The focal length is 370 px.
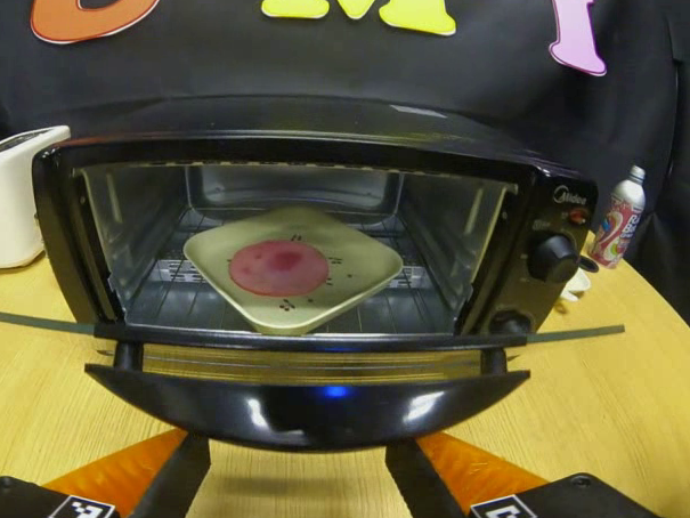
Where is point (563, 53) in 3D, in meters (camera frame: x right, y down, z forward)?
(0.455, -0.469, 0.517)

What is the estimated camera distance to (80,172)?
0.149 metres

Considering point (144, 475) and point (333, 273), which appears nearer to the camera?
point (144, 475)

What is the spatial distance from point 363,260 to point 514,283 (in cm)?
12.4

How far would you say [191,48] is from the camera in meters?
0.452

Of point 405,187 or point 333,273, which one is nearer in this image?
point 333,273

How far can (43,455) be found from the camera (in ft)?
0.477

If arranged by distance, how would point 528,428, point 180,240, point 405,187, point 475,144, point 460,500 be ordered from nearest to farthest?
point 460,500 → point 475,144 → point 528,428 → point 180,240 → point 405,187

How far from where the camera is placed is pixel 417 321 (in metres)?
0.257

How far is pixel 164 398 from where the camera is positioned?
0.304 ft

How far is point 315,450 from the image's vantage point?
8.7 cm

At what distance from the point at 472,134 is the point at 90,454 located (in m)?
0.363

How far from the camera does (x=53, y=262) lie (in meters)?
0.166

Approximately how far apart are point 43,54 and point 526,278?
0.760 m

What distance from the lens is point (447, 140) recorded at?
18.9cm

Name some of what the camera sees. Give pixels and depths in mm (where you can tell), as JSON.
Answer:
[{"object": "drink can", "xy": [617, 221]}, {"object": "black electric oven", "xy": [540, 233], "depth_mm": 193}, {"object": "pale square plate", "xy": [364, 264], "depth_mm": 291}]

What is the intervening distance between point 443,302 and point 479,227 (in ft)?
0.250

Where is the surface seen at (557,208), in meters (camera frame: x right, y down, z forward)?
(0.124, -0.034, 0.185)
